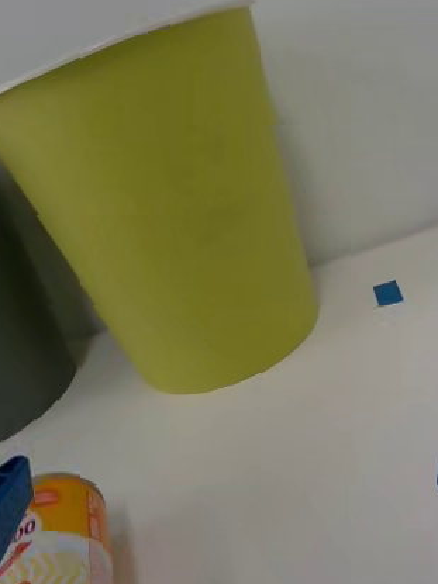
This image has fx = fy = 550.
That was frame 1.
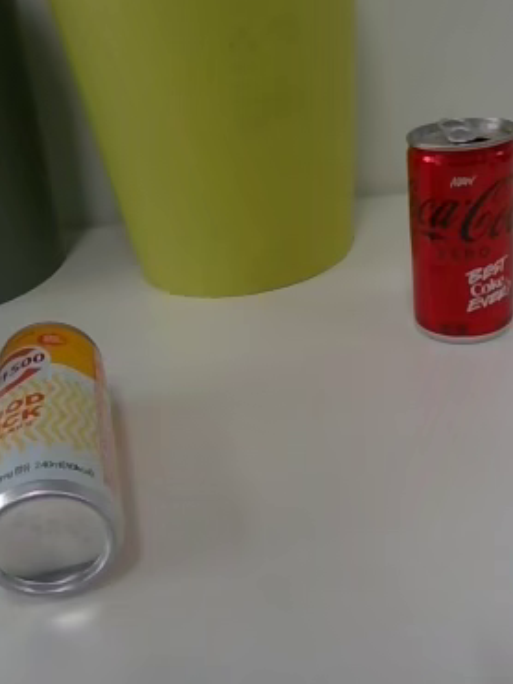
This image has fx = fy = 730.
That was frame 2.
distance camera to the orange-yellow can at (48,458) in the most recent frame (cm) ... 25.3
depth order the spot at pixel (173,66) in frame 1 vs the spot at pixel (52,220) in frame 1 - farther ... spot at pixel (52,220) in frame 1
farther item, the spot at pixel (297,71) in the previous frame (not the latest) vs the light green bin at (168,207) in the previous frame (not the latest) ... spot at pixel (297,71) in the previous frame (not the latest)
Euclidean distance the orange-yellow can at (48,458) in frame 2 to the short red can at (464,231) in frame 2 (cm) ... 21.7
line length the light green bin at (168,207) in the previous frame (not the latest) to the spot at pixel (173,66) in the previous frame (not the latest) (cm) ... 7.9
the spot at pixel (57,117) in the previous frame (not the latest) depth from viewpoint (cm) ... 31.2
